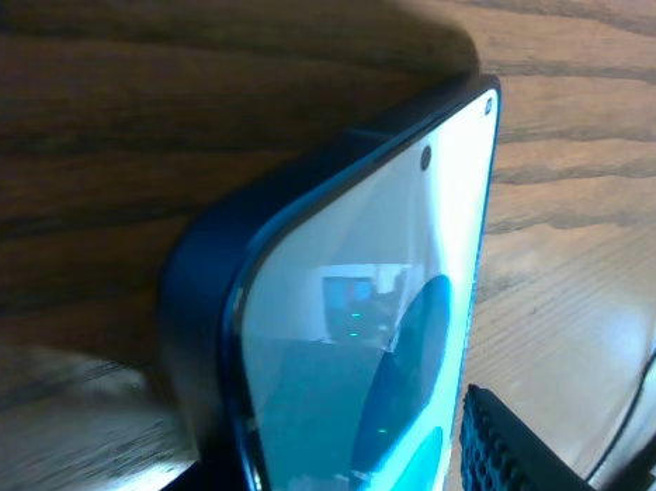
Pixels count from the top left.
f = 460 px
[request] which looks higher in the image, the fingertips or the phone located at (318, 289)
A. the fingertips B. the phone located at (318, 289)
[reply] B
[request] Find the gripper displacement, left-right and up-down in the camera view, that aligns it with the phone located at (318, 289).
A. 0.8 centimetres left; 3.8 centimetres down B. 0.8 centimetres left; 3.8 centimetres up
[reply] B
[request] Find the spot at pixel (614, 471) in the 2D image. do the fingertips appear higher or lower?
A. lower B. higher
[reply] B
